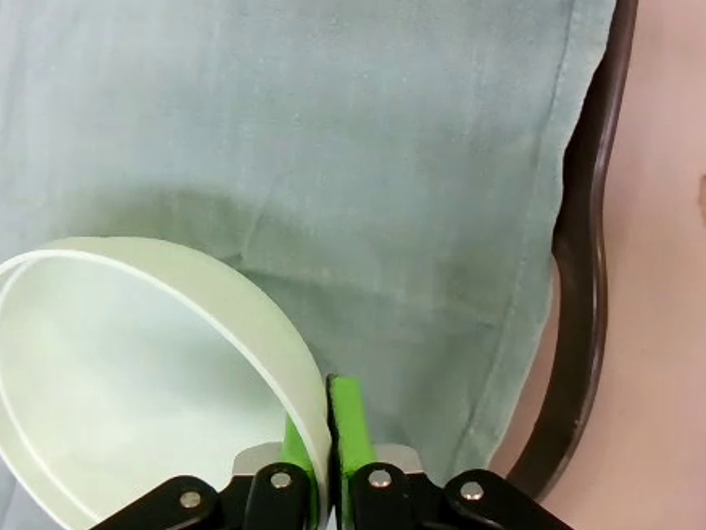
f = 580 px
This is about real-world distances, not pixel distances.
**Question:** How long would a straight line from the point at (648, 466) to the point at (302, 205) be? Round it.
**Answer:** 15 cm.

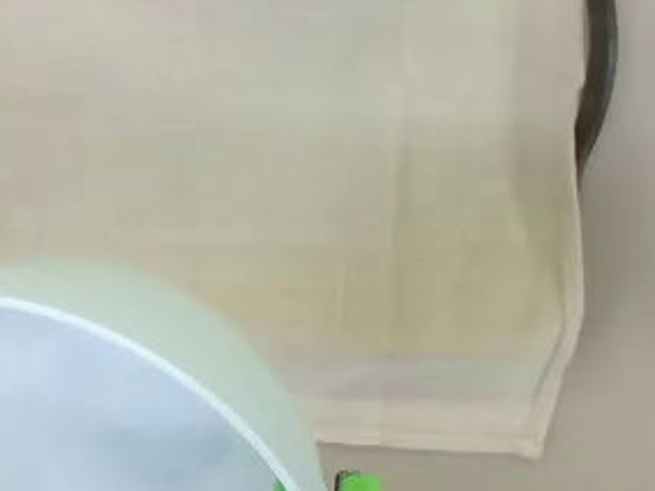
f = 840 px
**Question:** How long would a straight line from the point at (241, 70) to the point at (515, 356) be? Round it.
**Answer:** 19 cm.

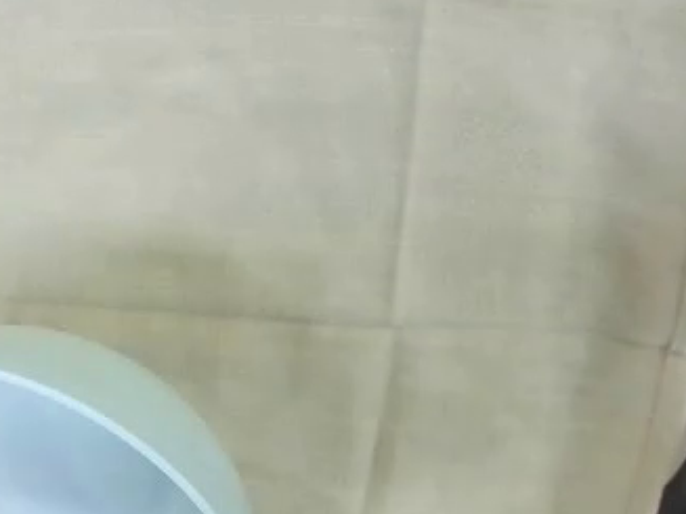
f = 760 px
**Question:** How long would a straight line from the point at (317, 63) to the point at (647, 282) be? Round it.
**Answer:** 10 cm.

